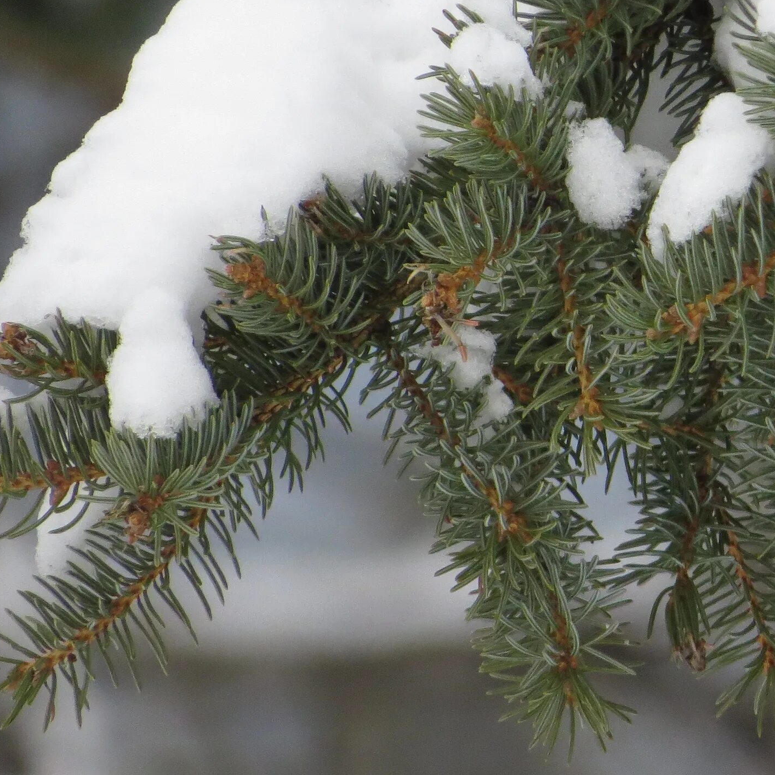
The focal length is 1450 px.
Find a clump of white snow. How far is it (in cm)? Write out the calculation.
Position in the image: (709, 171)
Edge pixels: (655, 249), (747, 112)
Apparent size = sqrt((747 - 655)^2 + (249 - 112)^2) = 165 px
Actual size: about 4.0 cm
Depth = focal length * actual size / apparent size = 1450 * 4.0 / 165 = 35.2 cm
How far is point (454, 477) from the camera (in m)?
0.378
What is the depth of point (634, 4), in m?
0.378
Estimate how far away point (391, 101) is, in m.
0.397
